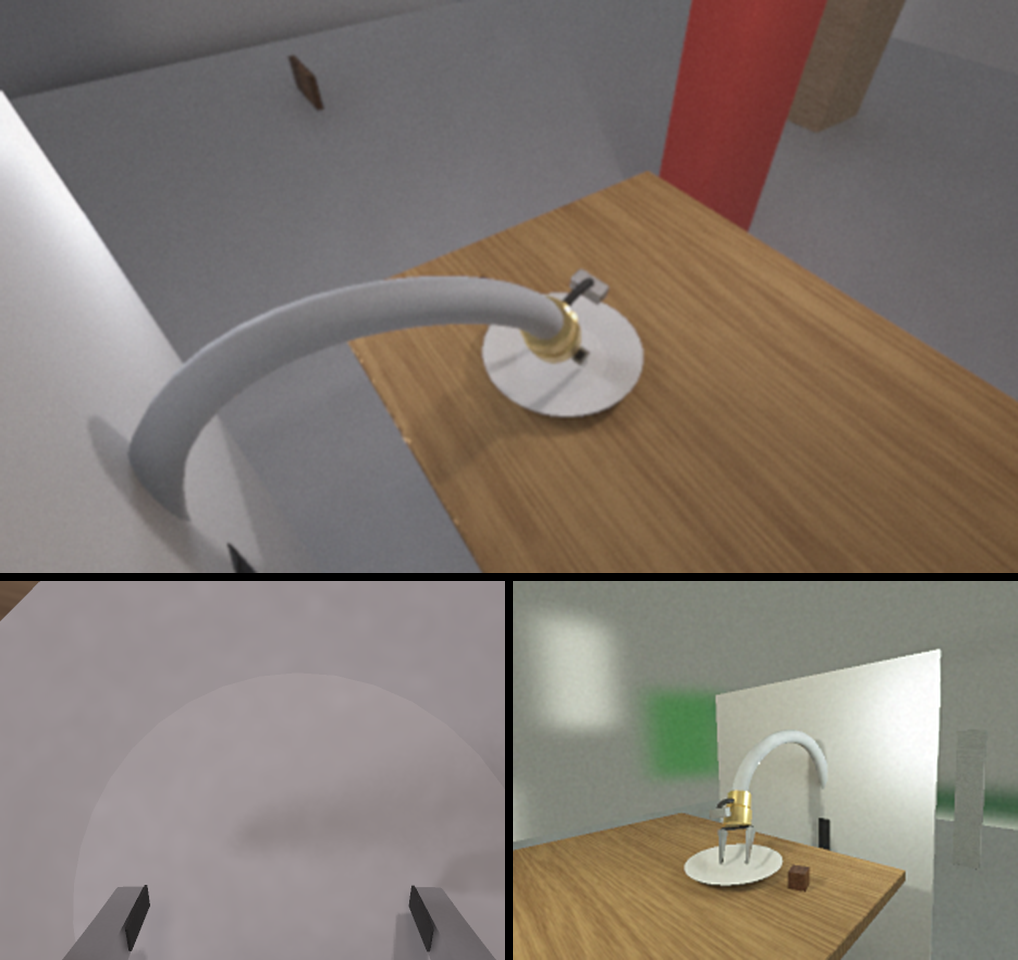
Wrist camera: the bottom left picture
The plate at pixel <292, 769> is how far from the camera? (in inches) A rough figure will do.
5 in from the camera.

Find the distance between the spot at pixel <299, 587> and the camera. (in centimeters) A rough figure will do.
Depth: 13 cm.

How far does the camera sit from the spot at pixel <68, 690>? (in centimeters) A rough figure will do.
It's roughly 15 cm from the lens.

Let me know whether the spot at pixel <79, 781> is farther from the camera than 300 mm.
No

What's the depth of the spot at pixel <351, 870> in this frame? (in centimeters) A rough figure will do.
Estimated at 13 cm.

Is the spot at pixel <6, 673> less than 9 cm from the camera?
No

